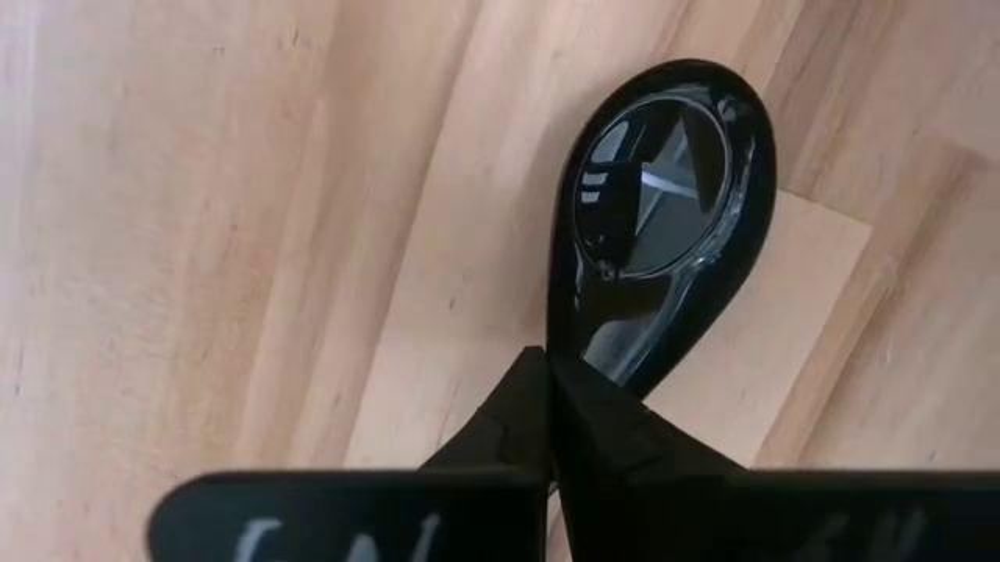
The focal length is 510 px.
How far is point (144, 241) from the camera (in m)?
0.098
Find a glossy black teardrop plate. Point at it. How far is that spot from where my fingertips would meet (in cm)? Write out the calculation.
Where the fingertips would meet: at (551, 374), depth ≈ 11.0 cm
Glossy black teardrop plate: at (664, 205), depth ≈ 10.8 cm
Ahead = object depth − fingertip depth = 10.8 − 11.0 = -0.2 cm
Right of the fingertips ≈ 2.4 cm
Down from the fingertips ≈ -3.6 cm
Distance = √(ahead² + right² + down²) = √((-0.2)² + 2.4² + (-3.6)²) = 4.3 cm
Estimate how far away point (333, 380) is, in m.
0.114
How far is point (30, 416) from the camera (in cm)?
10.4
